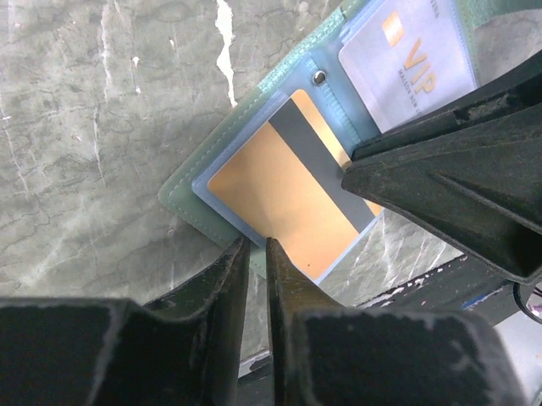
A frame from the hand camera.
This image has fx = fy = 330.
Question: Looking at the picture, what's the actual width of the thin credit card @ (279, 182)? A rough figure will do.
Answer: 2 inches

